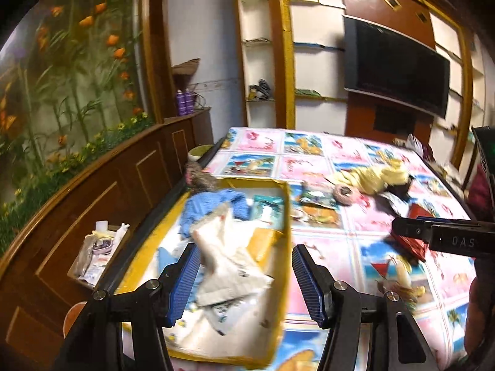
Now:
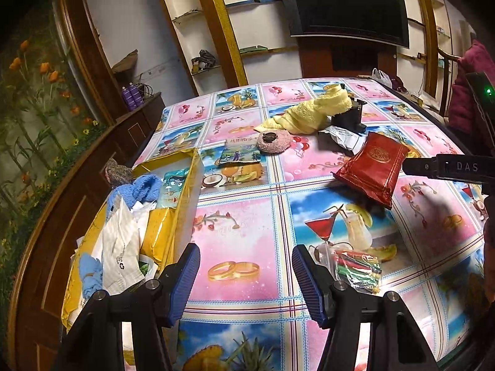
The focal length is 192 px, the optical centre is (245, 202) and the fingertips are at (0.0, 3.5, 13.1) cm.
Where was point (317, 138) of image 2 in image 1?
[375, 199]
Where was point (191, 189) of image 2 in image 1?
[289, 219]
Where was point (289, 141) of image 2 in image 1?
[358, 198]
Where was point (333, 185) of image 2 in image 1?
[388, 239]
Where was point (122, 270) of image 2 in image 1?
[242, 278]
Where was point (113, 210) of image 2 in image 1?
[210, 216]
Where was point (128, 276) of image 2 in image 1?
[248, 284]
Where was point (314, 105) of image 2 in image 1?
[381, 173]
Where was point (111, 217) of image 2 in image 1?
[208, 222]
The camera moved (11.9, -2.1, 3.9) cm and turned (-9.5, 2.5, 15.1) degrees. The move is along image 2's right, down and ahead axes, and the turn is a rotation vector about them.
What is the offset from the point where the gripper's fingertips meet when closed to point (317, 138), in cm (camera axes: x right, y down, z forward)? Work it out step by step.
Same point in image 1: (375, 199)
Lens distortion: too large to triangulate
Estimated depth ~ 30.0 cm
Right of the camera ~ 12.3 cm
Down from the camera ~ -11.0 cm
Offset = (right, down, depth) - fingertips = (12.3, -11.0, 30.0) - (0.0, 3.5, 13.1) = (12.3, -14.5, 16.9) cm
Between the fingers? no
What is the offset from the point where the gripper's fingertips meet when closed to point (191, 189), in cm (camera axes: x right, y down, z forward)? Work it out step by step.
Same point in image 1: (289, 219)
Lens distortion: small
Corrected for the turn = (289, 219) rotated by (9.5, -2.5, -15.1) degrees = (279, 177)
Disparity in x = 279 - 191 = 88 px
Pixels from centre = 279 - 245 = 34 px
Depth = (focal length * move right - pixels from centre * move ahead) / disparity = (192 * 11.9 - 34 * 3.9) / 88 = (2284.8 - 132.6) / 88 = 2152.2 / 88 = 24.5 cm
Right of the camera = (x - centre x) * depth / focal length = (191 - 245) * 24.5 / 192 = -6.9 cm
Down from the camera = (y - centre y) * depth / focal length = (189 - 202) * 24.5 / 192 = -1.7 cm
Offset = (right, down, depth) - fingertips = (-6.9, -1.7, 24.5) - (0.0, 3.5, 13.1) = (-6.9, -5.2, 11.4) cm
Between the fingers? no
